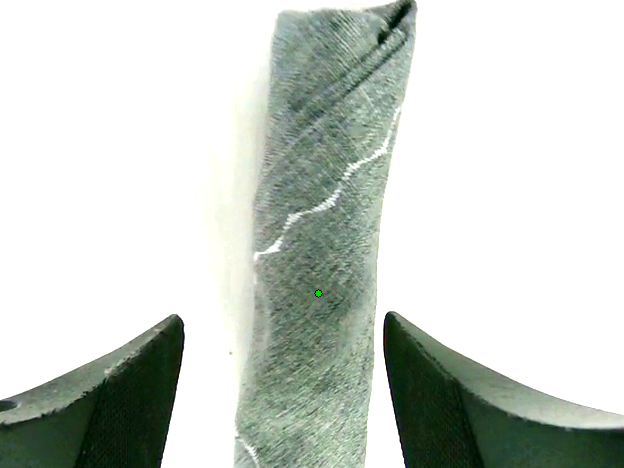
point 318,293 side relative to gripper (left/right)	Right.
